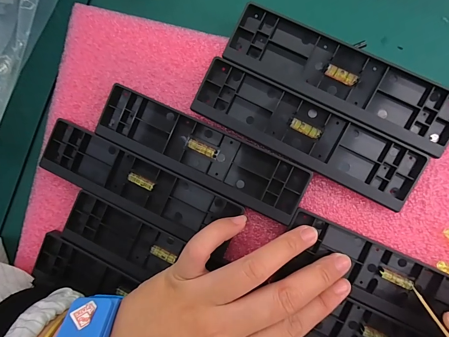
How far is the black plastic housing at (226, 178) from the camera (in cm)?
19.3
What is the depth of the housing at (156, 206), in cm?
20.0
